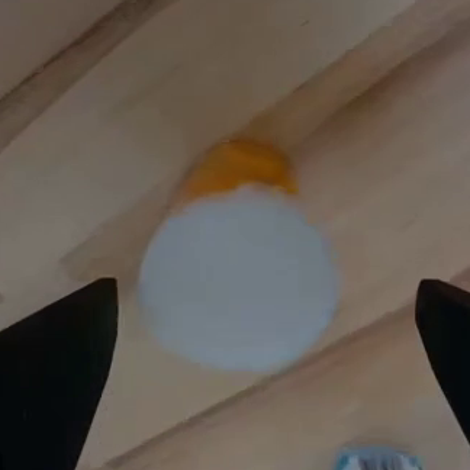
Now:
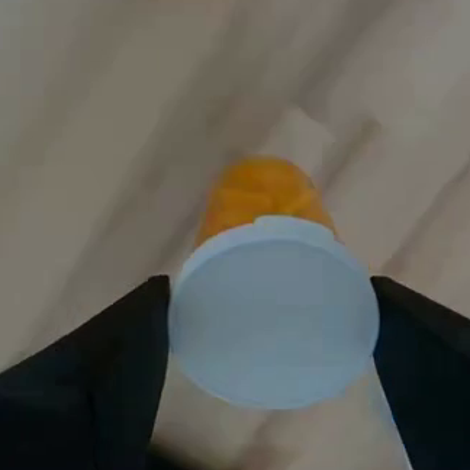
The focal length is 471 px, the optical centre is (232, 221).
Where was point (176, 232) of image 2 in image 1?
[29, 55]
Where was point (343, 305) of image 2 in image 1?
moved
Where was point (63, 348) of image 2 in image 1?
on the gripper
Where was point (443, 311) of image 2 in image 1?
on the gripper
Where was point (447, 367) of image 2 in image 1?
on the gripper
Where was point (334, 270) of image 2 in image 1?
moved
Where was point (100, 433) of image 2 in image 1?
on the gripper
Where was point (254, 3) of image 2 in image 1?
out of view
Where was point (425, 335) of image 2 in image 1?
on the gripper
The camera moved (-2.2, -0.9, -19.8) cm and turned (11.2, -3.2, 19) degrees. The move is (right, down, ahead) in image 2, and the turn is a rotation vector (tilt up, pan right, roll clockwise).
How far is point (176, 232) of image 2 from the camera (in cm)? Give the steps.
Match in image 1: (29, 55)
Lens distortion: small
Without the rotation = (29, 55) rotated by (-11.2, 3.2, -19) degrees = (40, 219)
Parallax in x = 40 − 176 = -136 px
Pixels from centre = 40 − 232 = -192 px
Depth = (focal length × move right − pixels from centre × move ahead) / parallax = (471 × (-2.2) − (-192) × (-19.8)) / (-136) = (-1036.2 − 3801.6) / (-136) = -4837.8 / (-136) = 35.6 cm
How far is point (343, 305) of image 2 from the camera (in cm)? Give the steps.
Match in image 1: it moved, so can't triangulate
Depth ≈ 9.4 cm
